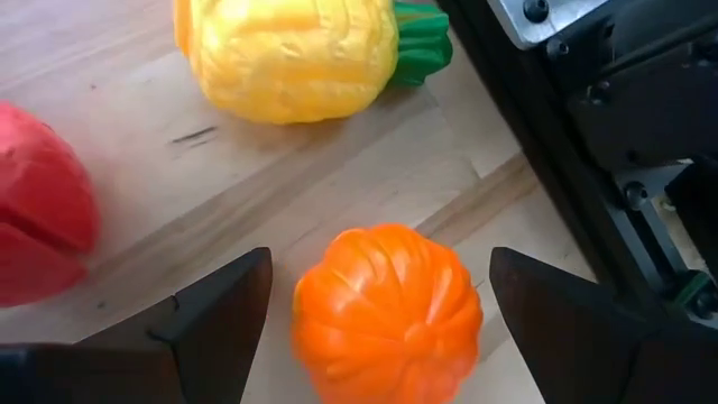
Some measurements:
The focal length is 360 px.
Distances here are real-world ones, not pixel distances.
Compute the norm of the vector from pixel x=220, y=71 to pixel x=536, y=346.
9.7 cm

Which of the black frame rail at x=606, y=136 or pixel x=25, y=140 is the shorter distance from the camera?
pixel x=25, y=140

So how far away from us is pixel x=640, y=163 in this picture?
10.1 cm

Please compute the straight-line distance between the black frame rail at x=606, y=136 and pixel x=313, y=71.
8.5 cm

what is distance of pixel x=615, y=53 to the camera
10.4 cm

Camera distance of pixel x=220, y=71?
8.1 cm

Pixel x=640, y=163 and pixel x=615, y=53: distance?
3.2 cm

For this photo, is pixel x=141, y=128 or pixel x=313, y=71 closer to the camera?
pixel x=313, y=71

